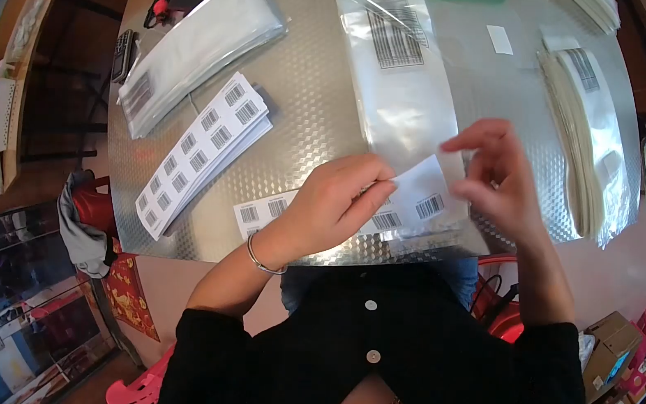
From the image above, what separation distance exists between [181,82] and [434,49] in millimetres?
329

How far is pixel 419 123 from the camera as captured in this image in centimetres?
26.1

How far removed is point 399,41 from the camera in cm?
24.4

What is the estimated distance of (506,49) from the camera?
22.4cm

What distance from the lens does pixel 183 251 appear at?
1629 millimetres

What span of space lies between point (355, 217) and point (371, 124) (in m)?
0.119

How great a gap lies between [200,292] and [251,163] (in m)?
0.834

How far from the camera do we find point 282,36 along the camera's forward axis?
0.283 m

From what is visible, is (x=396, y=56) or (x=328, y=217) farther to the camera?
(x=396, y=56)

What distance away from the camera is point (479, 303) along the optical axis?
51.8 centimetres

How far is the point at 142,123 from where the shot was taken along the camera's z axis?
30.4 centimetres

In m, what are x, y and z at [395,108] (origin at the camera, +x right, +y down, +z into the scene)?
(0.081, -0.105, 0.261)

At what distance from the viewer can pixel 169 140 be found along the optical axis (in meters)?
0.336

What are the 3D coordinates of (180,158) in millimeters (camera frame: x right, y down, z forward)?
(-191, -57, 295)

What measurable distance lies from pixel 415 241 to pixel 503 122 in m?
0.174

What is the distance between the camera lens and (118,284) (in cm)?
117.0

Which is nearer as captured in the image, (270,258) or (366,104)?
(270,258)

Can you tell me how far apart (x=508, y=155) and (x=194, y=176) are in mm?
346

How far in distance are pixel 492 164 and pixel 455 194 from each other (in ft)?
0.221

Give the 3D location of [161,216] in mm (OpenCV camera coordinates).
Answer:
(-242, 22, 321)
